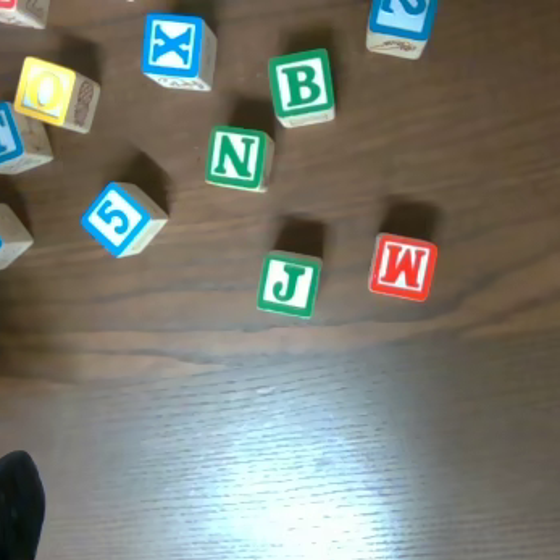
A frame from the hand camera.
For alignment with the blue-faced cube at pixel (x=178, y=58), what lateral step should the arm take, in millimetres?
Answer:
58 millimetres left
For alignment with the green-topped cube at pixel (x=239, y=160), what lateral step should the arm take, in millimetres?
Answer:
27 millimetres left
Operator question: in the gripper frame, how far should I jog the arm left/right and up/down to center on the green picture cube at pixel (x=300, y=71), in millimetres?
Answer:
4 millimetres right; 61 millimetres up
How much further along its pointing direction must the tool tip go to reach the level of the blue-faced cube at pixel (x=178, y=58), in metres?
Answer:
~0.218 metres
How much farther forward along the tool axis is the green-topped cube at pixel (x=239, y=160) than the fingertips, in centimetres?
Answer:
~20.1 centimetres
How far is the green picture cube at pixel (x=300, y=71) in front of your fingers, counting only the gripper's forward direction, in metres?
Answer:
~0.211 metres
